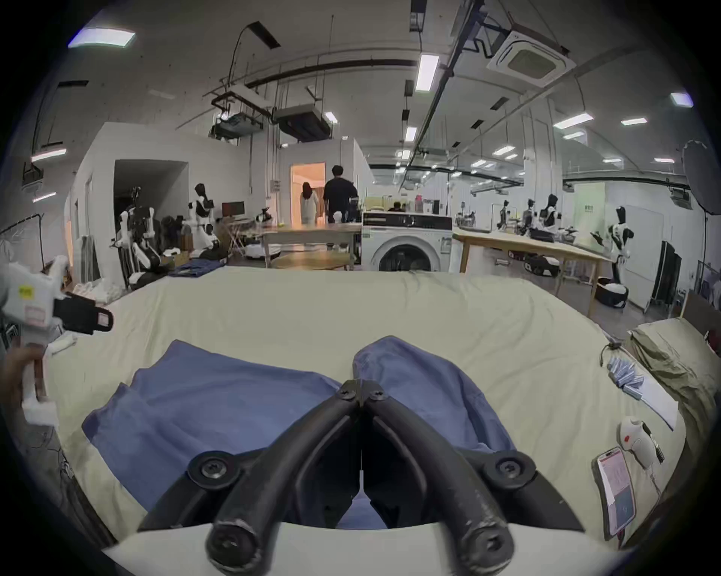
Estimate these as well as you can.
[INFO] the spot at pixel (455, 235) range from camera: 4.2 feet
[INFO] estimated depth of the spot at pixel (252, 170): 16.5 feet
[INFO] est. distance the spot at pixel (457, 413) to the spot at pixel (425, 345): 0.6 feet
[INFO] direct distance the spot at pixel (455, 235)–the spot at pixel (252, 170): 20.1 feet
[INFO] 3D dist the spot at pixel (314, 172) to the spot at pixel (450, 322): 22.5 feet
